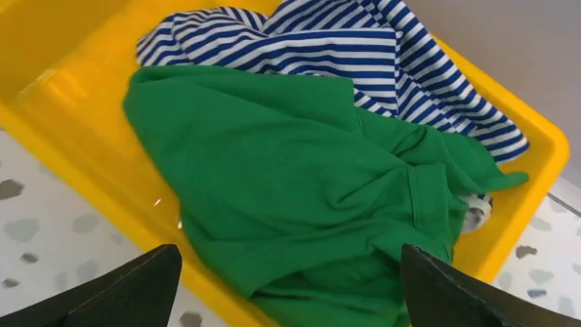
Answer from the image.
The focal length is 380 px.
Still short of the yellow tray at (50, 23) after the jaws advance 86 mm straight ahead? Return a boolean. Answer: true
Determine the left-right offset of the yellow tray at (50, 23) from the fingertips. Report lengths in mm. Positive means right. Answer: -186
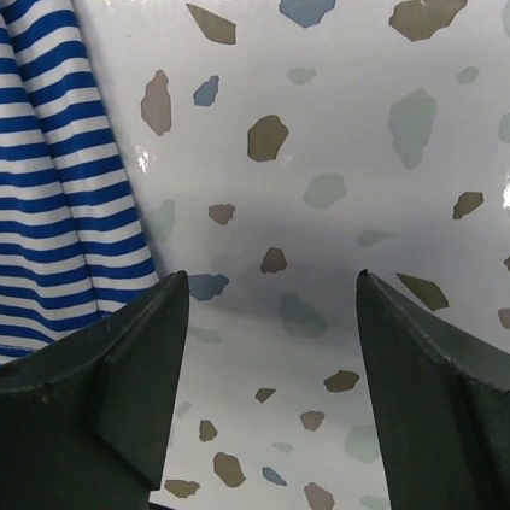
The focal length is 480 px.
Still short of the hem at (13, 148) after the jaws advance 70 mm straight ahead? Return a boolean. Answer: false
Determine the left-right offset of the hem at (13, 148) from the fingertips. Report lengths in mm. Positive means right. Answer: -92
